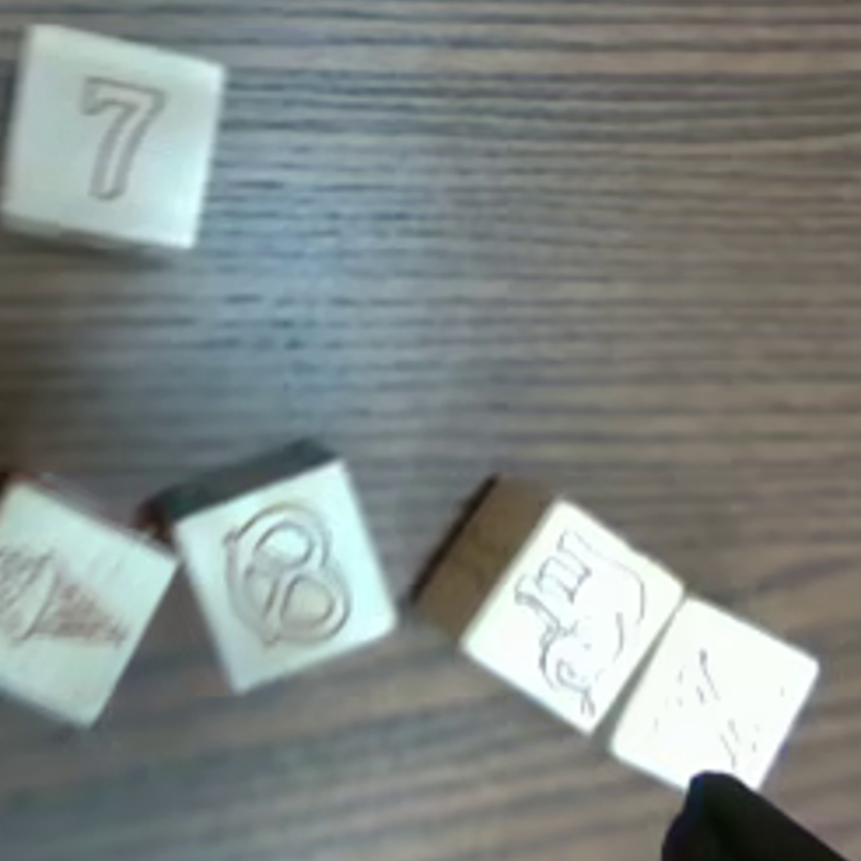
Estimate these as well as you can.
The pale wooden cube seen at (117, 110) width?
3.0 cm
